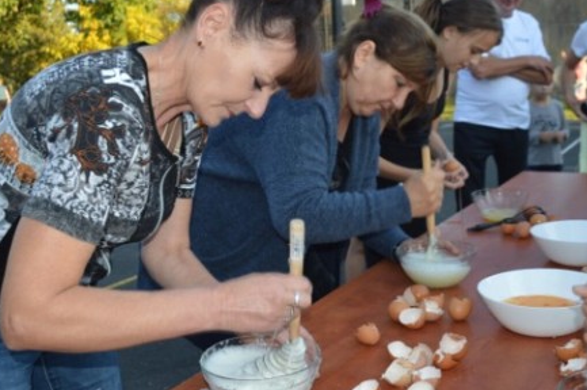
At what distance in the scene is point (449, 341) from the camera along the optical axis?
4.78ft

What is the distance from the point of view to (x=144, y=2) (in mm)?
17279

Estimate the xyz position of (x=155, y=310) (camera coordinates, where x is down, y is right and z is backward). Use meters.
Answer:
(0.18, -0.21, -1.18)

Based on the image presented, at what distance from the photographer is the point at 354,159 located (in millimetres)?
2283

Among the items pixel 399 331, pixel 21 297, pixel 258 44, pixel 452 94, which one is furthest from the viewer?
pixel 452 94

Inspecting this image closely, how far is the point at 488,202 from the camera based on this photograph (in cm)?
264

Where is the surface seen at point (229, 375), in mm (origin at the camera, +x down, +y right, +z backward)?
(292, -103, -1259)

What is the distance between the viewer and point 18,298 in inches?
43.8

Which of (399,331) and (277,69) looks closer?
(277,69)

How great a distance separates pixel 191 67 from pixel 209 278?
0.53 metres

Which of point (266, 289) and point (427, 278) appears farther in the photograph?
point (427, 278)

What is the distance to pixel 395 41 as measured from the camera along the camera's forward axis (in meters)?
2.04

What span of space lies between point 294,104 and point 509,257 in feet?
2.66

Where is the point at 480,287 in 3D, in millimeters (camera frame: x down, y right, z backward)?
(197, 399, -1650)

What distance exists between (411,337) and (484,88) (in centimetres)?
299

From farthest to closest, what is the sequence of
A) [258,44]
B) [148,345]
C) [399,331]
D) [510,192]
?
1. [148,345]
2. [510,192]
3. [399,331]
4. [258,44]

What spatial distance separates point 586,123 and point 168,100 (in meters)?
3.83

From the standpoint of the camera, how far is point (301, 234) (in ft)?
4.16

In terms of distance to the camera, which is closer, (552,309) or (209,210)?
(552,309)

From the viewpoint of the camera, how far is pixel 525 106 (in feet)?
14.3

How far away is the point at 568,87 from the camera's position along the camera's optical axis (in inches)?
186

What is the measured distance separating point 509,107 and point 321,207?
9.18ft

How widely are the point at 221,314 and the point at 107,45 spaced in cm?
2010
